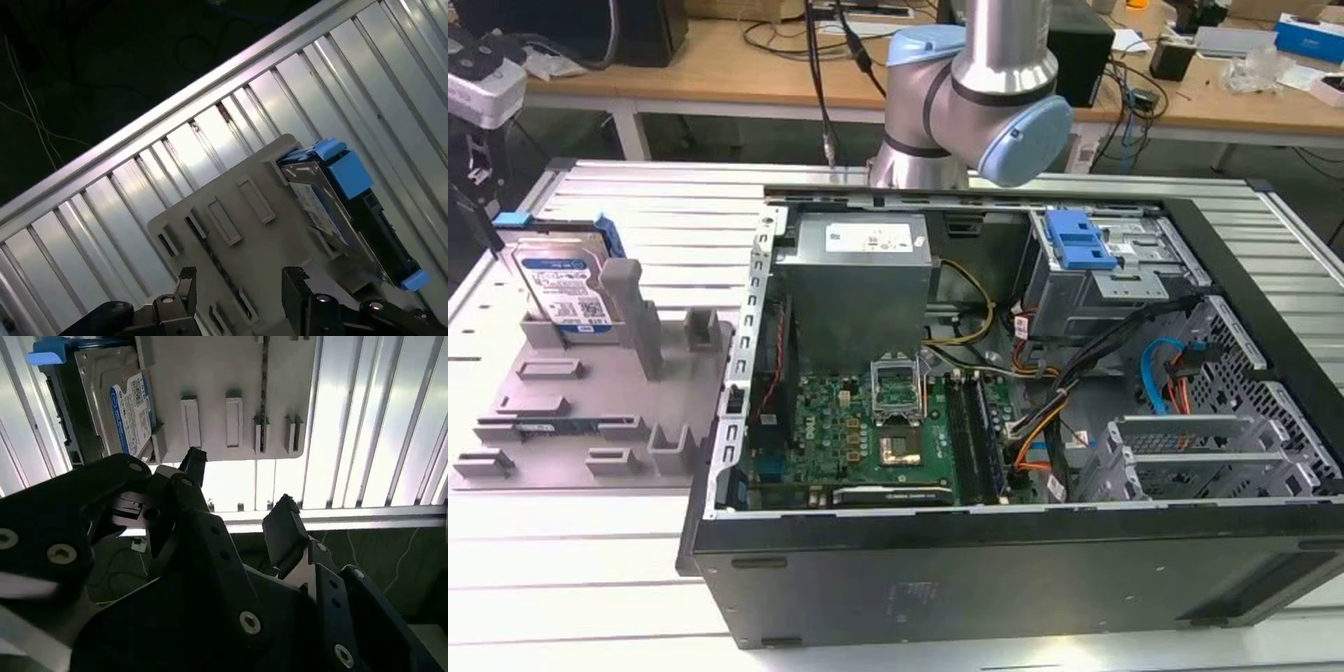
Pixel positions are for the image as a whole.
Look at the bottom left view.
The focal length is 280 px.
From where this photo was taken, how far away is the disk located at 123,403? Measure in inches. The camera is 8.2 inches from the disk located at 123,403.
From where this photo was taken, how far away is the worktop located at 364,420? Measure in inches. The camera is 12.4 inches from the worktop located at 364,420.
From where this photo was taken, how far away is point 11,452? Measure in inches. The camera is 13.3 inches from point 11,452.
From where this photo was taken, how far away is the grey fixture located at 209,378? Measure in inches. The camera is 11.2 inches from the grey fixture located at 209,378.
From where this photo was taken, how far away is point 135,545? Measure in inches. The camera is 56.0 inches from point 135,545.
From where this photo was taken, how far away is point 149,459? Measure in inches. The camera is 11.1 inches from point 149,459.
Point 218,464 is less than 20 inches from camera, true? Yes.
